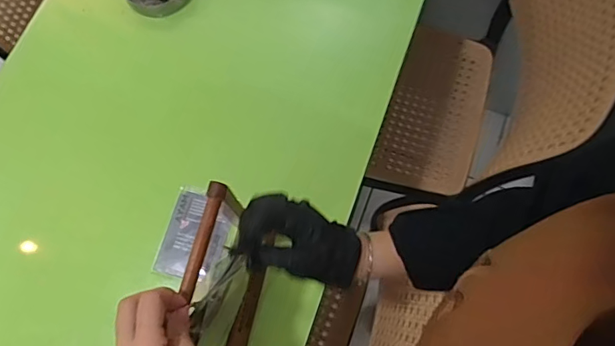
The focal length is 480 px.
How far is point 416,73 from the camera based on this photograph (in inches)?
42.64

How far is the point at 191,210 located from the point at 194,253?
24.0 cm

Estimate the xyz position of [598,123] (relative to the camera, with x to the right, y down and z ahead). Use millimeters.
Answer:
(370, -65, 655)

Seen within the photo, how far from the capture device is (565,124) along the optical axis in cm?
71.4

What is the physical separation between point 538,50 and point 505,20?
98 mm

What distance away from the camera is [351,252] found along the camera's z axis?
1.473 ft

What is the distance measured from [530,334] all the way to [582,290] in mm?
37

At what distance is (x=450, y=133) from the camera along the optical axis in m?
1.076

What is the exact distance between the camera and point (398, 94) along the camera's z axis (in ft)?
3.487

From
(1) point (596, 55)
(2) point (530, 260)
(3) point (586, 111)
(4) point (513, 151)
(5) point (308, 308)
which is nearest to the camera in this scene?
(2) point (530, 260)

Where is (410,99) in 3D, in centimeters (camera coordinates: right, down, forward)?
(22.2, -16.1, 107.5)

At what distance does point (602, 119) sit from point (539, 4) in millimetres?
336

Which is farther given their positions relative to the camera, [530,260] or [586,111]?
[586,111]

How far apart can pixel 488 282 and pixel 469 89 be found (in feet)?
2.730

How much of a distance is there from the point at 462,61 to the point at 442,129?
6.20 inches

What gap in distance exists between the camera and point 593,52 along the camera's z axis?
970mm

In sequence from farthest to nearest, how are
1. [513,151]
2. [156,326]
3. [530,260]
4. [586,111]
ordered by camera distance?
1. [513,151]
2. [586,111]
3. [156,326]
4. [530,260]

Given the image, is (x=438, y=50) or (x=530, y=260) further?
(x=438, y=50)

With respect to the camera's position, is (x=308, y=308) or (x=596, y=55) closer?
(x=308, y=308)

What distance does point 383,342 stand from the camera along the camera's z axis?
730mm

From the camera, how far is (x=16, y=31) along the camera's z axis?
0.931 meters

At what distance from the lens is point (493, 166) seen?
78.9cm

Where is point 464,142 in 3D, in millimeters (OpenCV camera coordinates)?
(327, -66, 1054)
